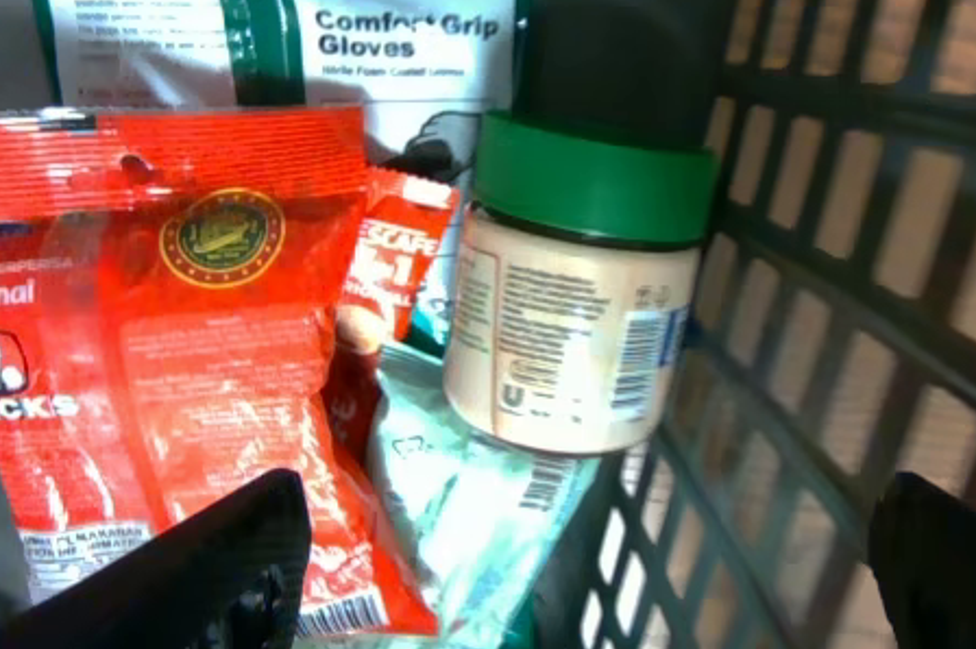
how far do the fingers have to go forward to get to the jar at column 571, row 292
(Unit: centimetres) 8.5 centimetres.
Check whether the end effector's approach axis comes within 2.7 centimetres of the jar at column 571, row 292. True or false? True.
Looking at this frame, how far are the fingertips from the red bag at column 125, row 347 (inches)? 5.5 inches.
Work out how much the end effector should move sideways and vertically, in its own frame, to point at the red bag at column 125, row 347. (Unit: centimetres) 11.5 centimetres left, 2.4 centimetres down.
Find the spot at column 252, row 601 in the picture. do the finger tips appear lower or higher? Higher.
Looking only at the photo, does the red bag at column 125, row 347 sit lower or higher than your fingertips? Higher.
